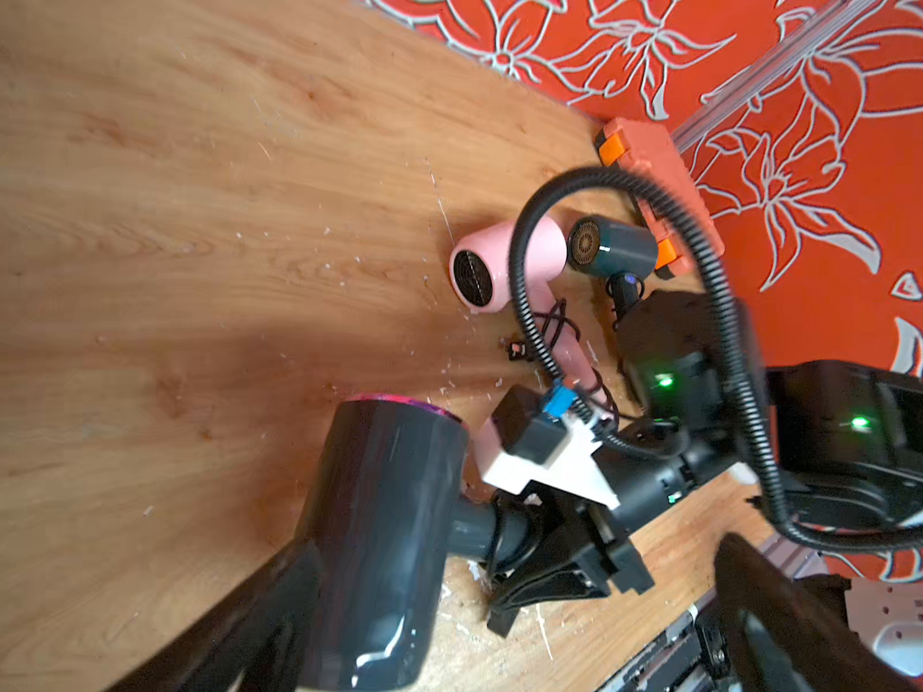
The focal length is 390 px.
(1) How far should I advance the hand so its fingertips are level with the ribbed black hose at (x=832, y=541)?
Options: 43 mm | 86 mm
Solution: 86 mm
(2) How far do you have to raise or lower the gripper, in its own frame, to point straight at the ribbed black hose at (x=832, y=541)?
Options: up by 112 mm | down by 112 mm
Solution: down by 112 mm
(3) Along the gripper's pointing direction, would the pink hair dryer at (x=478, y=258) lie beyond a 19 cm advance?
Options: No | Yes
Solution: Yes
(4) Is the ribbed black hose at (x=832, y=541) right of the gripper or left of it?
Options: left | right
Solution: right
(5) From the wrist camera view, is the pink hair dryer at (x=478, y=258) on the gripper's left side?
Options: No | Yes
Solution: Yes
